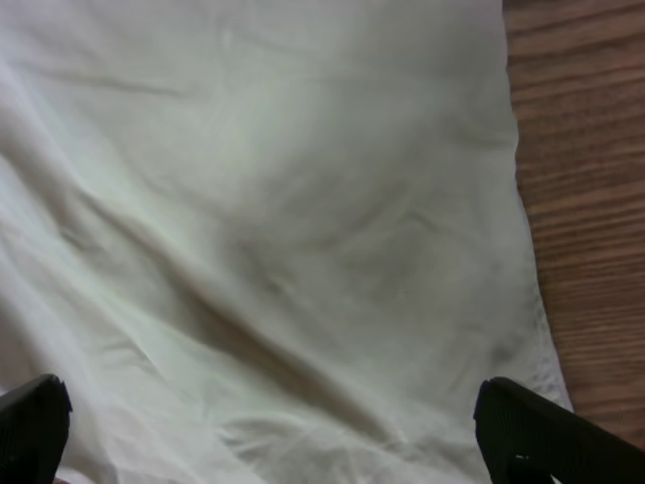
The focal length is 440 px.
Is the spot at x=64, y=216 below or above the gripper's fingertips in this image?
above

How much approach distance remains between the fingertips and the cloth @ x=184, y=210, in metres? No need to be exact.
0.11 metres

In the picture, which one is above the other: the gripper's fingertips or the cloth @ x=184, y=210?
the cloth @ x=184, y=210

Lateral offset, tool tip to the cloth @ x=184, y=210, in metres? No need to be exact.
left by 0.04 metres

